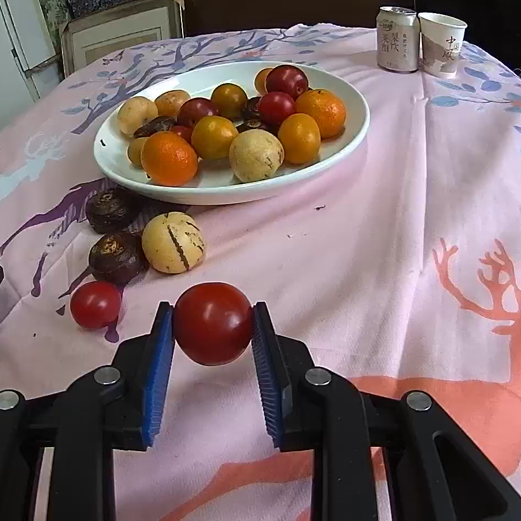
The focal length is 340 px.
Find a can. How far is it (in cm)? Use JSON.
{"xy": [396, 24], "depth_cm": 34.6}
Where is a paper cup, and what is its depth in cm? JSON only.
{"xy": [442, 32], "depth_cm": 31.4}
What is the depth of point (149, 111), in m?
0.322
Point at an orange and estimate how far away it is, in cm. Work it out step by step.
Position in the image: (167, 155)
Endpoints: (146, 142), (191, 177)
Apparent span = √((191 − 146)² + (177 − 142)²) = 57 px
True span ≈ 4.4 cm
Distance from the camera = focal length × true span / apparent span = 340 × 4.4 / 57 = 26.2 cm
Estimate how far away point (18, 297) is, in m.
0.230
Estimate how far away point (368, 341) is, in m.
0.155
